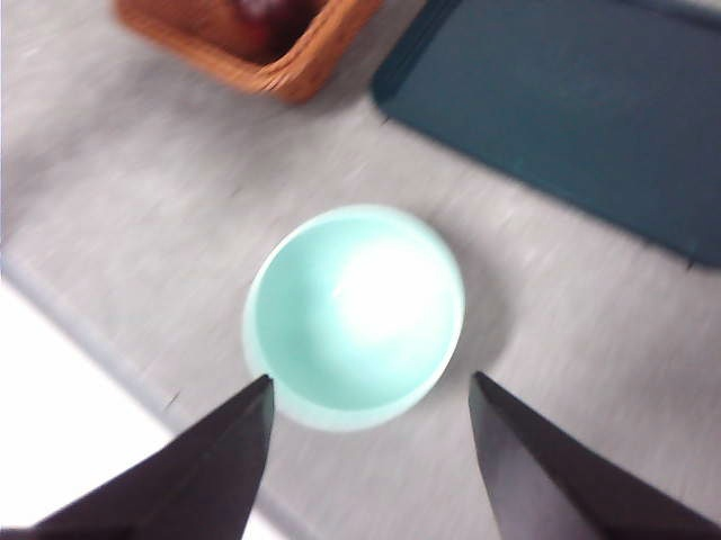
**Are you pointing at the wicker basket at <313, 51> closely enough that the miss is under 5.1 centimeters?**
no

**How far in the gripper's pointing direction does the teal bowl at <356, 303> lie beyond the fingertips?**
19.8 centimeters

**What forward advance puts the fingertips level with the wicker basket at <313, 51>?**
25.3 centimeters

**How far should you strafe to line up with the teal bowl at <356, 303>?**
left by 0.9 centimeters

